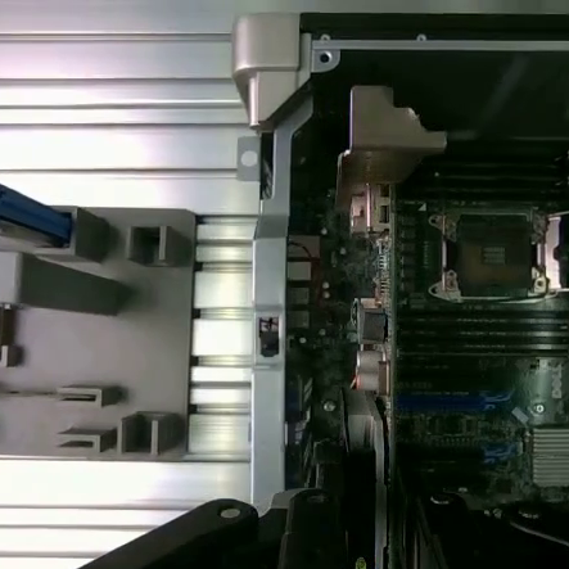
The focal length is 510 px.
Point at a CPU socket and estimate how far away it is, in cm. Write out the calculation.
Location: (490, 253)
Edges: (442, 257), (536, 252)
Span in the image = sqrt((536 - 442)**2 + (257 - 252)**2) = 94 px
Real span ~ 7.6 cm
Depth = focal length * real span / span in the image = 510 * 7.6 / 94 = 41.2 cm
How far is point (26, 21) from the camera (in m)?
0.442
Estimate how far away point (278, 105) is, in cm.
26.2
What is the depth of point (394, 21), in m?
0.262
